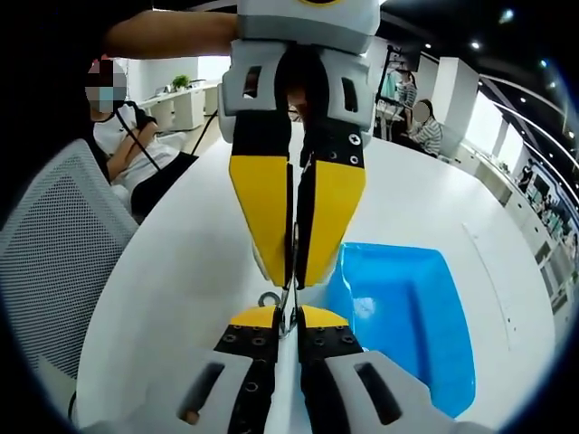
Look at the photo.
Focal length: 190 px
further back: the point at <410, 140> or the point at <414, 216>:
The point at <410, 140>
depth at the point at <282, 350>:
13cm
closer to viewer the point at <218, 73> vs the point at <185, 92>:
The point at <185, 92>
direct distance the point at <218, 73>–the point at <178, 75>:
89cm
